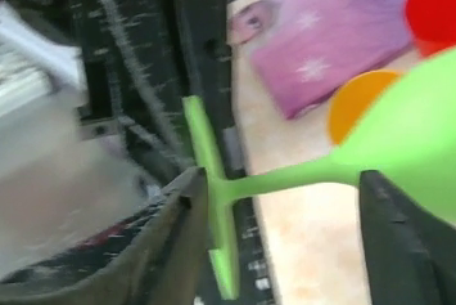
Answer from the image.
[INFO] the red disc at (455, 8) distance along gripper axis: 29 cm
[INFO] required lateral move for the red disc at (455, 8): right
